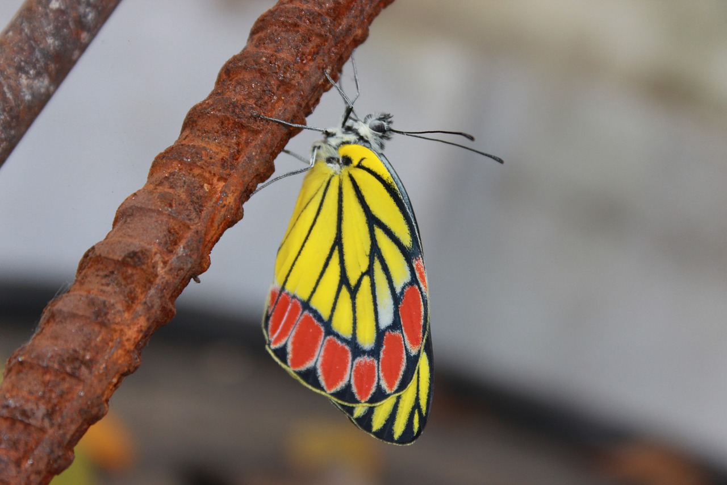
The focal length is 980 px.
**How broad is the butterfly @ (354, 283)? A rough figure will do. Say it as you would aloud.**
Two centimetres

**What is the depth value of the butterfly @ (354, 283)? A rough figure will do. Say it as you would aloud.**
Thirteen centimetres

**Give an estimate of the overall length of the butterfly @ (354, 283). A rough figure will do. Say it as you would aloud.**
Five centimetres

